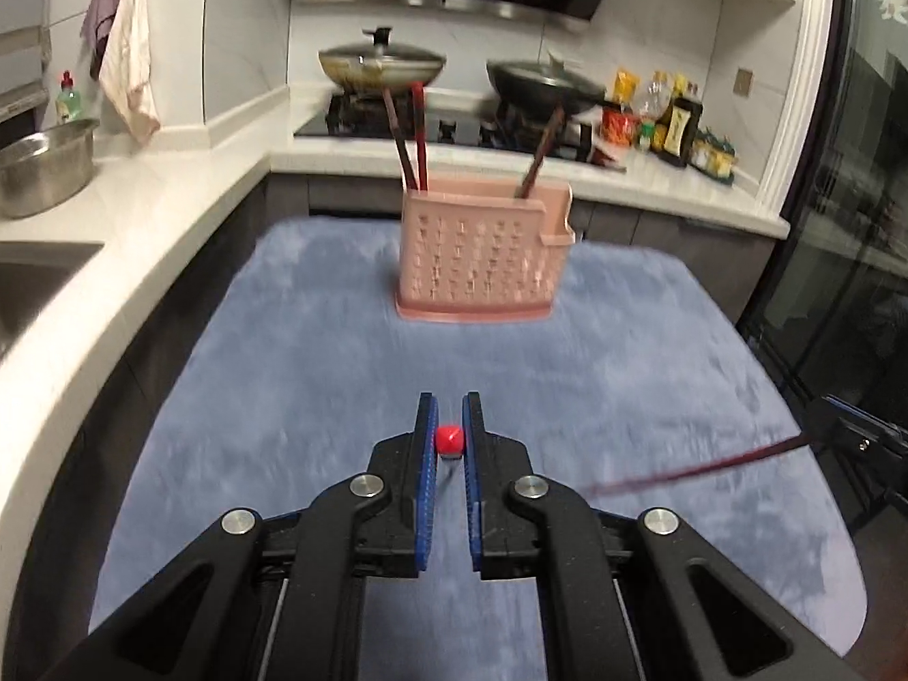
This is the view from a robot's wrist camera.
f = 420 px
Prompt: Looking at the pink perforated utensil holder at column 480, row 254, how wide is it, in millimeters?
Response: roughly 180 mm

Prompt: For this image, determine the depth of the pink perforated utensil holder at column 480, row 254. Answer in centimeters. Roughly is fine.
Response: roughly 42 cm

